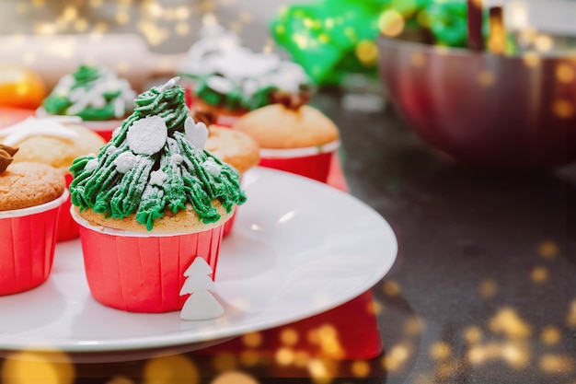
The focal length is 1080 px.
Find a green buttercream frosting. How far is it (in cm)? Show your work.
Location: (144, 168)
Opposite edges: (70, 169), (236, 169)
Span in pixels = 236 − 70 = 166 px
Physical span ≈ 6.4 cm
Depth = focal length × physical span / span in pixels = 1080 × 6.4 / 166 = 41.6 cm
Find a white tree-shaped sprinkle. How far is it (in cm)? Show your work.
Location: (200, 293)
Opposite edges: (197, 256), (201, 320)
Span in pixels = √((201 − 197)² + (320 − 256)²) = 64 px
Physical span ≈ 2.5 cm
Depth = focal length × physical span / span in pixels = 1080 × 2.5 / 64 = 42.2 cm
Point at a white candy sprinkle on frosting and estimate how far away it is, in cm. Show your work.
Location: (147, 135)
Opposite edges: (128, 146), (165, 123)
Span in pixels = √((165 − 128)² + (146 − 123)²) = 44 px
Physical span ≈ 1.7 cm
Depth = focal length × physical span / span in pixels = 1080 × 1.7 / 44 = 41.7 cm
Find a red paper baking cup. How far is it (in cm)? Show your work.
Location: (142, 265)
Opposite edges: (85, 267), (217, 260)
Span in pixels = √((217 − 85)² + (267 − 260)²) = 132 px
Physical span ≈ 5.2 cm
Depth = focal length × physical span / span in pixels = 1080 × 5.2 / 132 = 42.5 cm
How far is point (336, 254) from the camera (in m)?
0.464
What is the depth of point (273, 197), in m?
0.540
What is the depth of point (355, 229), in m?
0.484
